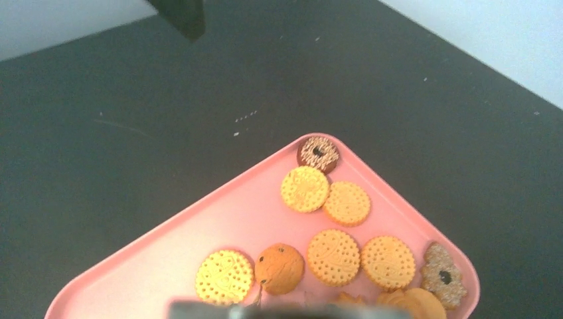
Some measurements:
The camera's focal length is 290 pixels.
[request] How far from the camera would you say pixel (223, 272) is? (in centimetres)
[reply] Close to 23.7 centimetres.
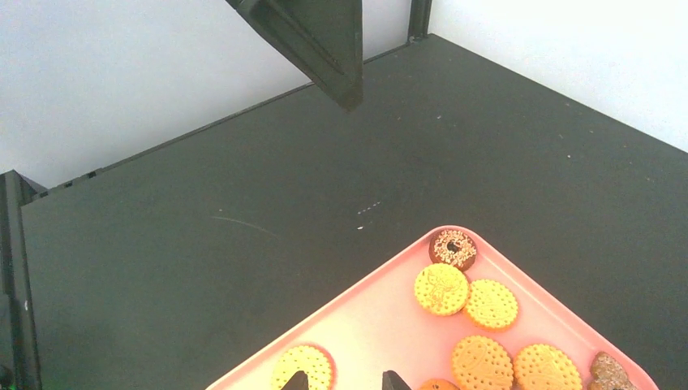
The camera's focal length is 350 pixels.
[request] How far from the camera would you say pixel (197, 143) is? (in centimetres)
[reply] Close to 48.9 centimetres.
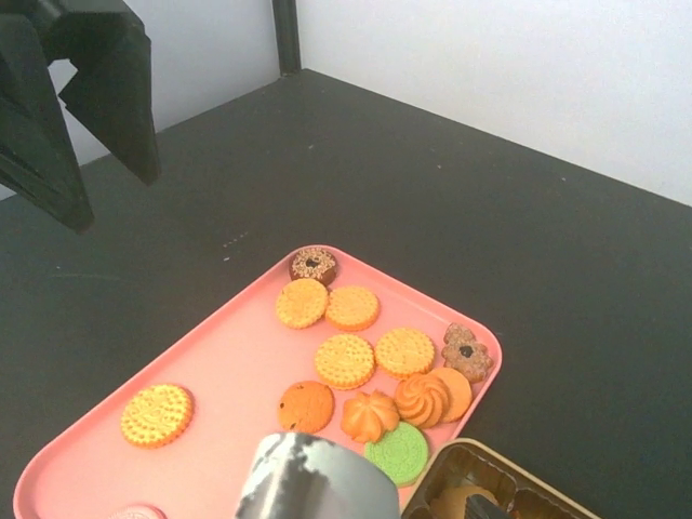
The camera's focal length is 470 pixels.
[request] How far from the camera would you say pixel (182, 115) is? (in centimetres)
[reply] Close to 76.4 centimetres.
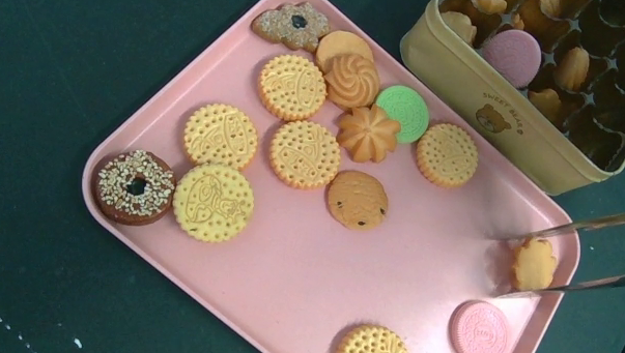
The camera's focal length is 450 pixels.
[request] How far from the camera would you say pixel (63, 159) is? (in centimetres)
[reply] Close to 27.7 centimetres.
